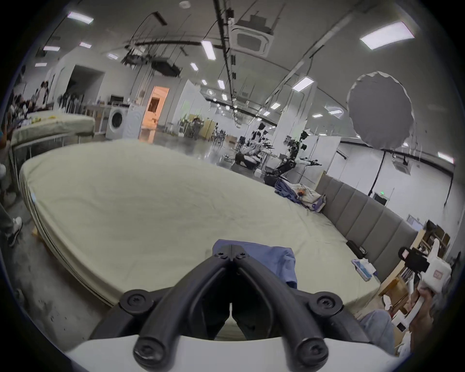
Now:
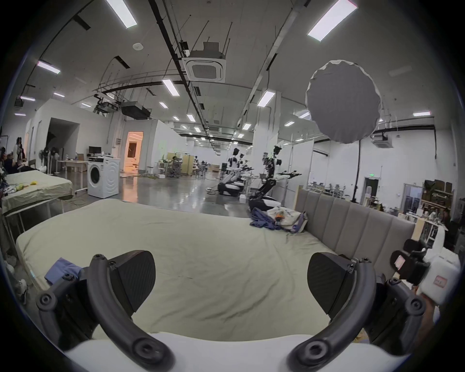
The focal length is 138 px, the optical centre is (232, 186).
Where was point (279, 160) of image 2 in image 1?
[304, 145]
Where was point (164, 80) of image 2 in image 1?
[203, 41]
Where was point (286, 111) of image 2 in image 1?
[318, 103]
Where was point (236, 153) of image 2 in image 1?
[261, 128]
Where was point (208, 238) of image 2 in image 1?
[240, 191]
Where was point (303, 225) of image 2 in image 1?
[321, 206]
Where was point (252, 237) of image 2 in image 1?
[279, 202]
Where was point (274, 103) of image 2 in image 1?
[309, 91]
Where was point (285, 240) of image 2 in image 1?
[306, 214]
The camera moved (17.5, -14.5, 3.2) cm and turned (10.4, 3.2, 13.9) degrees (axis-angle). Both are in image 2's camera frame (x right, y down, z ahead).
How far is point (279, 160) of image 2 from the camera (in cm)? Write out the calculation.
Same point in image 1: (304, 145)
Lens distortion: too large to triangulate
Depth by eye ≈ 264.2 cm
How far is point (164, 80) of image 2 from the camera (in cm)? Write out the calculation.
Same point in image 1: (203, 41)
Lens distortion: too large to triangulate
Depth by eye ≈ 310.6 cm
